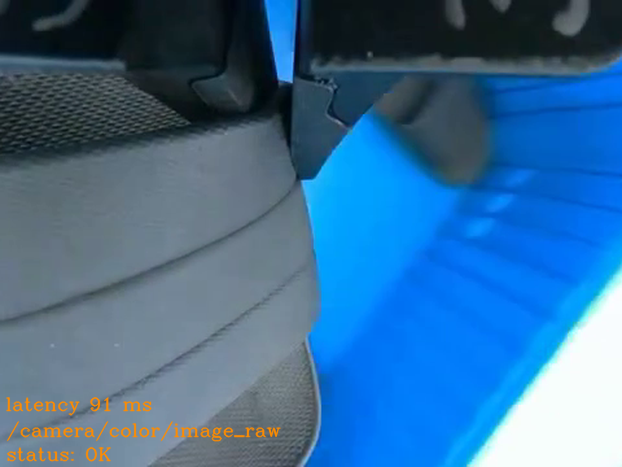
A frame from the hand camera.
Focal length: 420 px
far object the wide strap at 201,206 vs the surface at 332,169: The surface at 332,169
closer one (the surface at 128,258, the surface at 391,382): The surface at 128,258
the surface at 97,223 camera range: 6.7cm
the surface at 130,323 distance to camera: 7.3cm
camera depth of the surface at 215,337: 8.4cm
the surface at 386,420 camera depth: 37.1cm
